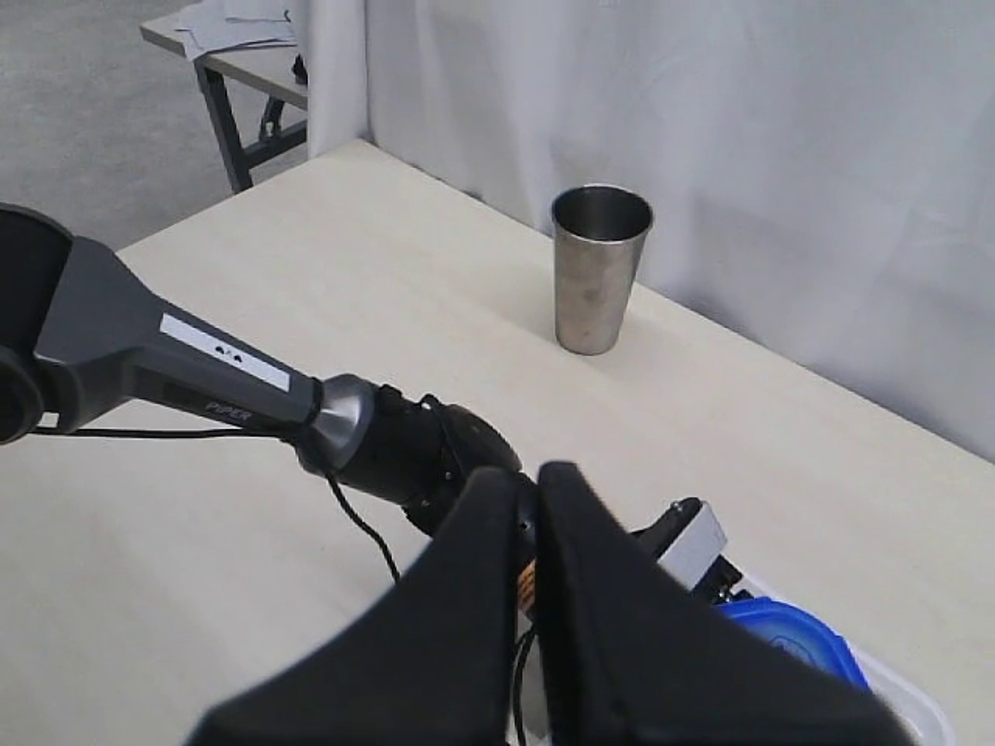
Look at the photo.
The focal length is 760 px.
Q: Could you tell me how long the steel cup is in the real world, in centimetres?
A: Approx. 15.8 cm.
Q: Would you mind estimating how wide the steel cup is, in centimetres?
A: Approx. 7.3 cm.
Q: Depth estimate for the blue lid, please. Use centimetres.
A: Approx. 35.7 cm.
